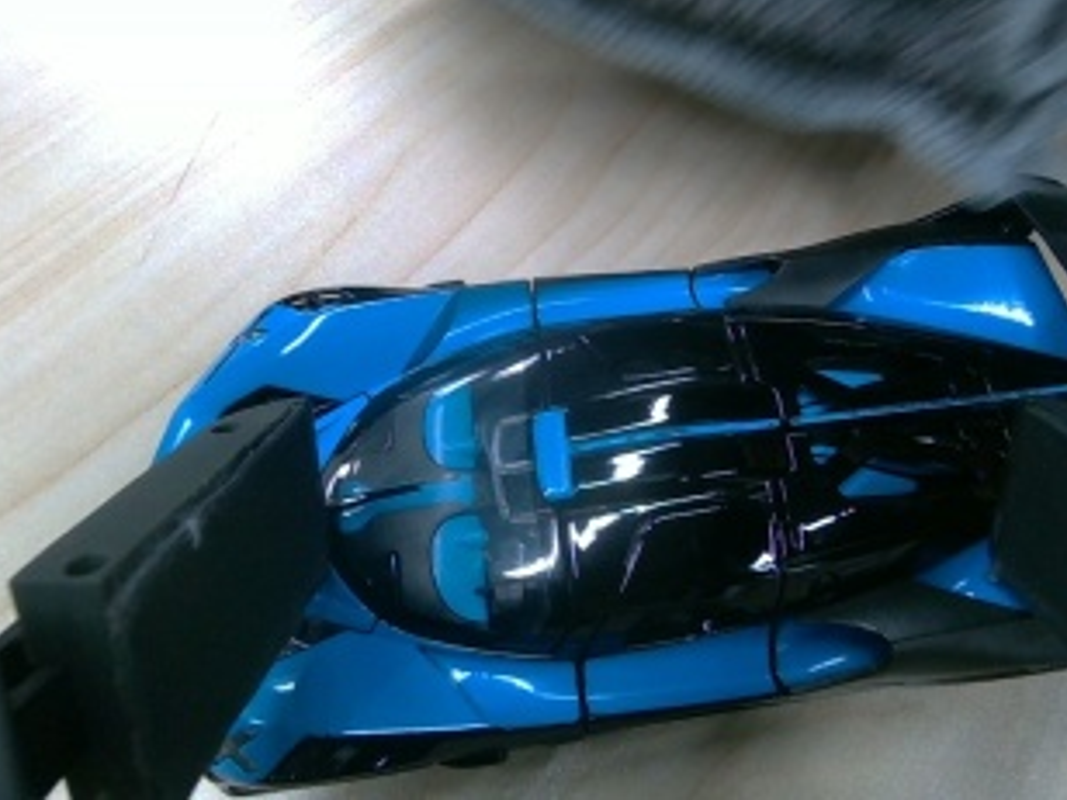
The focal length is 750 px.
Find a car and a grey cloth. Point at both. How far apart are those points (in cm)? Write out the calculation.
Car: pixel (663, 465), depth ~ 9.2 cm
Grey cloth: pixel (954, 60), depth ~ 11.0 cm
Offset in the image plane ~ 7.3 cm
Depth offset = 11.0 - 9.2 = 1.8 cm
Distance = sqrt(offset in the image plane**2 + depth offset**2) = sqrt(7.3**2 + 1.8**2) = 7.5 cm
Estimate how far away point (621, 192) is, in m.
0.151
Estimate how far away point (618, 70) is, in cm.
16.5
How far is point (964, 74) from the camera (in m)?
0.110
